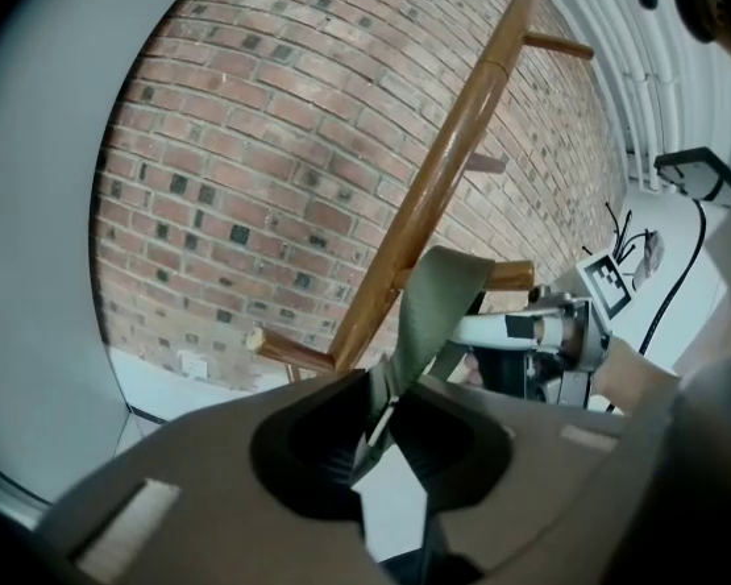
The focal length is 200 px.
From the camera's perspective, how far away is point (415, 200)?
13.1cm

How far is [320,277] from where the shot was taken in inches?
19.77

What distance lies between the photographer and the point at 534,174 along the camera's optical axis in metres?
0.499

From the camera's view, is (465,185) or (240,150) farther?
(465,185)

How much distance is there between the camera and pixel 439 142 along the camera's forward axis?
11.8 cm

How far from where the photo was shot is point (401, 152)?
396 mm

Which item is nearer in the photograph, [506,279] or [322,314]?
[506,279]

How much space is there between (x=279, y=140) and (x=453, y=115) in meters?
0.377

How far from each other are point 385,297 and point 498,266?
0.082 m

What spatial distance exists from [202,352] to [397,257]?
68.0 cm

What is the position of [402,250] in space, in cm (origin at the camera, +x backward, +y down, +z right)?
(-14.0, -3.0, 2.7)

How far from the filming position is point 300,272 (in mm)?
483

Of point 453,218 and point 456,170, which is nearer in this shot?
point 456,170

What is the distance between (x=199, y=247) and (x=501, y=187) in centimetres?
85.8

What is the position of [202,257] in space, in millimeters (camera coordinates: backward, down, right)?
(-397, -76, -390)

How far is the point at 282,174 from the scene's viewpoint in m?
0.365

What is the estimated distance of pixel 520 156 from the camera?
1.494 feet

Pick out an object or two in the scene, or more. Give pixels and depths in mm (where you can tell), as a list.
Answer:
- pole (445, 166): 120 mm
- olive strap (432, 311)
